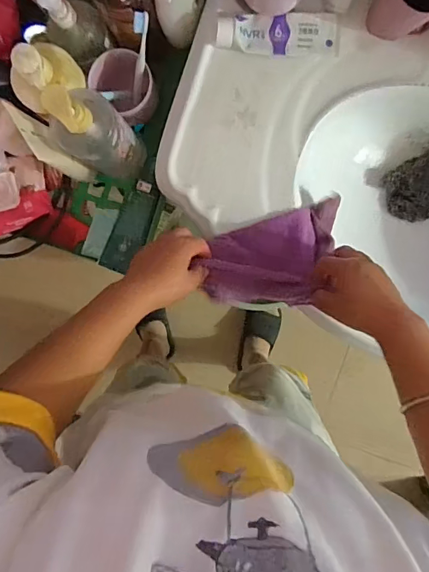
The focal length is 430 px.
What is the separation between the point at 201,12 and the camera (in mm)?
570

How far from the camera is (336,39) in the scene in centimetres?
56.4

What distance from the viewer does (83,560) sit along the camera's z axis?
22.3 centimetres

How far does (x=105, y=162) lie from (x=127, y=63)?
0.165 metres

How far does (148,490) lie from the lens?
27.3 cm

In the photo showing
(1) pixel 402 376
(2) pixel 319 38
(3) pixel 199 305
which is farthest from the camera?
(3) pixel 199 305

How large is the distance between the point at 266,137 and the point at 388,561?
1.590ft

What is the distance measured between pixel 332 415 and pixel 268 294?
0.894m

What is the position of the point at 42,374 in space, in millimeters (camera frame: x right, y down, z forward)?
(-156, 79, 395)

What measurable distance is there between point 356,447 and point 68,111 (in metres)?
1.229

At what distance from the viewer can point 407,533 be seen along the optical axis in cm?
31.0

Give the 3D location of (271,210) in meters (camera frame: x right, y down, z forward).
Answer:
(0.078, -0.103, 0.589)

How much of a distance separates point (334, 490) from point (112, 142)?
43.2cm

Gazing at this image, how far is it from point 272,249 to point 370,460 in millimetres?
959

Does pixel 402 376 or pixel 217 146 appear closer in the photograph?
pixel 402 376

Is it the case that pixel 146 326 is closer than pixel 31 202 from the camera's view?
No

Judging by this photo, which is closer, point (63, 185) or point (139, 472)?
point (139, 472)

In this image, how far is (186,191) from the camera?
22.79 inches

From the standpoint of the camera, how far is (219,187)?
1.907ft

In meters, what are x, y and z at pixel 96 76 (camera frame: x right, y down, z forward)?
(-0.168, -0.298, 0.600)

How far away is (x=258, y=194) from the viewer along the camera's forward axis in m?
0.587

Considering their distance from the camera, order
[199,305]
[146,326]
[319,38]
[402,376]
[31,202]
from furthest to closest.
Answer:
[199,305] → [146,326] → [31,202] → [319,38] → [402,376]

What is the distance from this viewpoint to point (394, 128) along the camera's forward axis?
655 millimetres
